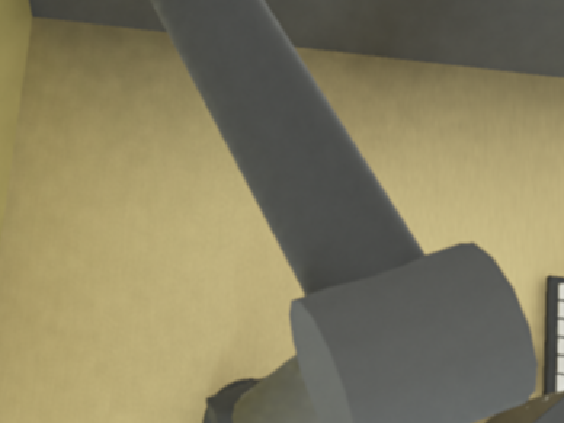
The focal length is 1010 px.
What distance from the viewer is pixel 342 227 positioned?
1.354ft

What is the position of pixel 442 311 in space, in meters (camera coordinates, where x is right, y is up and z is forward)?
(0.060, -0.037, 0.375)

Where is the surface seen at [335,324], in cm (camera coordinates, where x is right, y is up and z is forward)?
(2.0, -4.2, 37.3)

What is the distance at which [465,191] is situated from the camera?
108.2cm

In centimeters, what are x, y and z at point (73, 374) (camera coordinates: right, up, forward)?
(-20.4, -15.9, 97.3)

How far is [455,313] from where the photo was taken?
0.376m

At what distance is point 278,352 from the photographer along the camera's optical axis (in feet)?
3.302

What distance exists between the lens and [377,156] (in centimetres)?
107.9

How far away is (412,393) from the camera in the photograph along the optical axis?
369 mm

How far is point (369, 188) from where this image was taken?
0.431 metres

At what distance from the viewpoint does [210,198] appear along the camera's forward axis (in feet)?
3.418

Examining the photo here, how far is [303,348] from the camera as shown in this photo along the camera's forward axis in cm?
41.0
